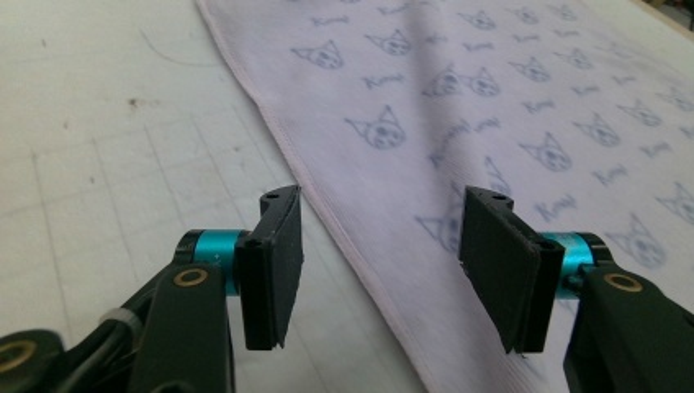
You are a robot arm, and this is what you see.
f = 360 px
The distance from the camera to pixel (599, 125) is 23.1 centimeters.
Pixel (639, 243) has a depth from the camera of 17.8 centimeters.
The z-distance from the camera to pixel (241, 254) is 6.9 centimeters.
